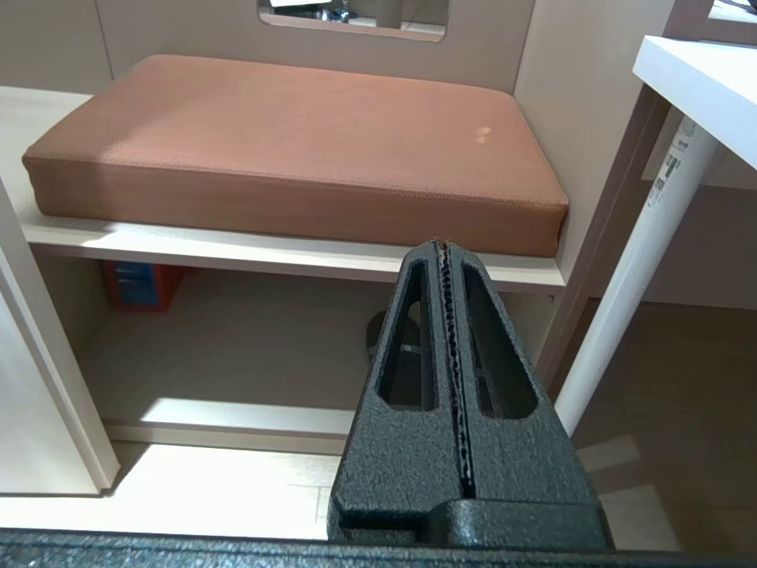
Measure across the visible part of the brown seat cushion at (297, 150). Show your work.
True span ≈ 66.0 cm
Edges: (51, 130), (552, 172)
Span in pixels = √((552 − 51)² + (172 − 130)²) = 503 px
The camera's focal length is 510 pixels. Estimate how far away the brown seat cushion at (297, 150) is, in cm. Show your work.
Depth = focal length × true span / span in pixels = 510 × 66.0 / 503 = 66.9 cm
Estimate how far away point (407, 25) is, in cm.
93.5
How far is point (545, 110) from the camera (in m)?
0.778
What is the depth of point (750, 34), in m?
0.468
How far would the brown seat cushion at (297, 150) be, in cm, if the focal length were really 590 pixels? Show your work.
Depth = focal length × true span / span in pixels = 590 × 66.0 / 503 = 77.4 cm
